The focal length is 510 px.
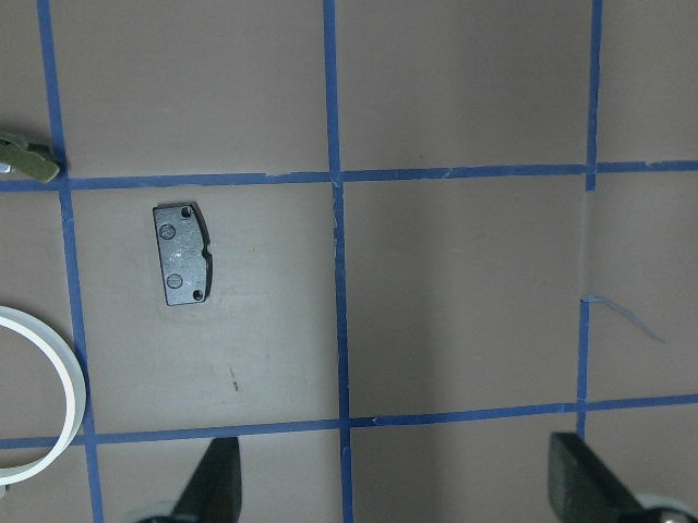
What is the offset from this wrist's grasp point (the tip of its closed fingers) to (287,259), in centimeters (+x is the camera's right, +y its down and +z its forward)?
(-7.2, -6.1, 30.8)

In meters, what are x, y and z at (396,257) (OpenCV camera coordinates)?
(0.042, -0.006, 0.476)

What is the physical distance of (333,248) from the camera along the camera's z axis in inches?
18.51

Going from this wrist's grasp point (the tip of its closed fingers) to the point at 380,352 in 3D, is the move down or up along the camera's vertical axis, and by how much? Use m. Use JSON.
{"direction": "down", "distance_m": 0.028}

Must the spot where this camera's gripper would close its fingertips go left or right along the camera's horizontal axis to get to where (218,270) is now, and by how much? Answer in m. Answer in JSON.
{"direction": "left", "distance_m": 0.135}

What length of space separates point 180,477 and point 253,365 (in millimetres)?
133

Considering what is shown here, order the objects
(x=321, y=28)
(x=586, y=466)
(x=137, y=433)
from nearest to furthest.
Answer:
1. (x=586, y=466)
2. (x=321, y=28)
3. (x=137, y=433)

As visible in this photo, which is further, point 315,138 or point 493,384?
point 493,384

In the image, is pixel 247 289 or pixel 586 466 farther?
pixel 247 289

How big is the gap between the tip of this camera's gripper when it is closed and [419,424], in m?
0.361

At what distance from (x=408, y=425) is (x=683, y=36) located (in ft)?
1.481

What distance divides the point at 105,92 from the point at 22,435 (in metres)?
0.325

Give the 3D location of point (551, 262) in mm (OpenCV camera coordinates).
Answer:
(193, -1, 489)

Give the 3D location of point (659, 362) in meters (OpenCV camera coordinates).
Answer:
(0.313, 0.101, 0.513)

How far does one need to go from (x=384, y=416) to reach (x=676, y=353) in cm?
30.5

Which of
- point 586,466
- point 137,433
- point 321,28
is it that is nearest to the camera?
point 586,466

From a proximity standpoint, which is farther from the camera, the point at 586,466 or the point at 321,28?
the point at 321,28

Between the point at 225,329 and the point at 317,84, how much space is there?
0.239m

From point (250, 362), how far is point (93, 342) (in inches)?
5.65

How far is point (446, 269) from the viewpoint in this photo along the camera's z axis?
48.2 centimetres

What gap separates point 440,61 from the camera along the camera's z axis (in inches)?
17.89

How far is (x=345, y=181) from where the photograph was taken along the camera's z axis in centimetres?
46.2

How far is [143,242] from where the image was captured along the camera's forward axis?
17.92 inches

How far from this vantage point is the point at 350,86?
0.451 meters

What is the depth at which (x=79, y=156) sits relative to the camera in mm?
441

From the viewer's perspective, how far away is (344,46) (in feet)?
1.463

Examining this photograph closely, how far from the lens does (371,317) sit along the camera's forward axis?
48.3cm
